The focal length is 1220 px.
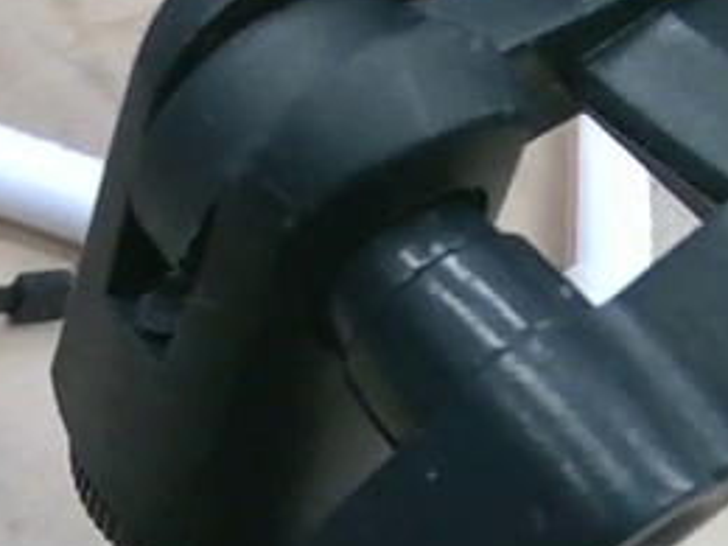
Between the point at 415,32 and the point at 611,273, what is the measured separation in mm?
315

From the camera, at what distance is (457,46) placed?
0.239ft

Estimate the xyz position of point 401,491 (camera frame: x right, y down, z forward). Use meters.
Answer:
(0.002, 0.012, 0.068)

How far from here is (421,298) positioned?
0.069 meters

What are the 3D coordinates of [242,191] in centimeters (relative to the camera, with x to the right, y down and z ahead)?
(-0.7, -0.5, 7.1)

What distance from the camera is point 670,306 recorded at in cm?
6.8

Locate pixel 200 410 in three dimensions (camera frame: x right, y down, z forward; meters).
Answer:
(-0.011, 0.009, 0.082)

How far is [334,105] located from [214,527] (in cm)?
3.6

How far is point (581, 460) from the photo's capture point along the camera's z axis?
6.4 cm

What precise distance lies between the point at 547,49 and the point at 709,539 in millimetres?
312

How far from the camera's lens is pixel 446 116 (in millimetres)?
70

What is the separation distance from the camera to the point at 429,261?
0.230 ft

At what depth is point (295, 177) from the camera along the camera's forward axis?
6.9cm

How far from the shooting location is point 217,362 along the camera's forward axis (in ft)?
0.257

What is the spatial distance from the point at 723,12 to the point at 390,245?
0.027 m

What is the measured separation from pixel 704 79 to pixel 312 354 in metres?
0.029

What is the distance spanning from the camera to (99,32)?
42.1 cm
